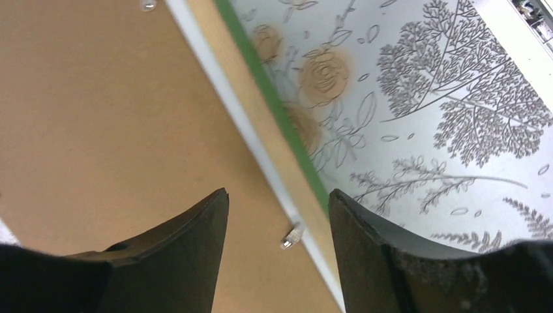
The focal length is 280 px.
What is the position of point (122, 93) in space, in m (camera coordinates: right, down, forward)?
(-0.109, -0.046, 0.194)

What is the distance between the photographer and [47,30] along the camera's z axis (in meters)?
0.20

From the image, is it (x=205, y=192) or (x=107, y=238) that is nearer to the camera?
(x=205, y=192)

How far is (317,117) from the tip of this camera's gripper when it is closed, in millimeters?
54

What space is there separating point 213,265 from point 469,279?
9.6cm

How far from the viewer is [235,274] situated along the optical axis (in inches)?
8.88

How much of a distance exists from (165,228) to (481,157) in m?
0.16

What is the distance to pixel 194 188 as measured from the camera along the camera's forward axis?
204 millimetres

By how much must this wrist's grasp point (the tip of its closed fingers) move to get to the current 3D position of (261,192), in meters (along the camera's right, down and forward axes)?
(-0.011, 0.004, 0.039)

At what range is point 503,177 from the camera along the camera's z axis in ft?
0.49

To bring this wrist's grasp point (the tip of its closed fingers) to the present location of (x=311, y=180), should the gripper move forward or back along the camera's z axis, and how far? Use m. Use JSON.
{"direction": "forward", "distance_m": 0.031}

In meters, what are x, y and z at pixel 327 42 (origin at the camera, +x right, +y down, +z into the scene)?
(0.026, -0.064, 0.153)

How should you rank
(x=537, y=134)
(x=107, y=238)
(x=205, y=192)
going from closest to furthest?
(x=537, y=134), (x=205, y=192), (x=107, y=238)

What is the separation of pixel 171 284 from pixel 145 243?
0.01 metres

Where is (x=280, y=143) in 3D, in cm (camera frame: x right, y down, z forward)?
(0.1, -1.0, 17.5)

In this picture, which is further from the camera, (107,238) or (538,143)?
(107,238)

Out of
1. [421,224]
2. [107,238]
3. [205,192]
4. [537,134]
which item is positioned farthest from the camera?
[107,238]

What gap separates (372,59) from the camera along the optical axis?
0.15m

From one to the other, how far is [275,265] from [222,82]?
0.446 feet

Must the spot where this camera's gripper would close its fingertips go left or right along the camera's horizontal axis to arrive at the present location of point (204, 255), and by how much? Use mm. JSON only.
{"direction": "left", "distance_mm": 26}

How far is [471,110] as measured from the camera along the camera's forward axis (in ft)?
0.47

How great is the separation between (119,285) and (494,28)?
0.17m

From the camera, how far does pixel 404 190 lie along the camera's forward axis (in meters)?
0.17

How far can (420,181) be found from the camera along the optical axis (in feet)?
0.54

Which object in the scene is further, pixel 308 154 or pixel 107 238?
pixel 107 238

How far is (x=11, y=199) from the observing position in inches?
11.40

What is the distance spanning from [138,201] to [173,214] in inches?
1.32
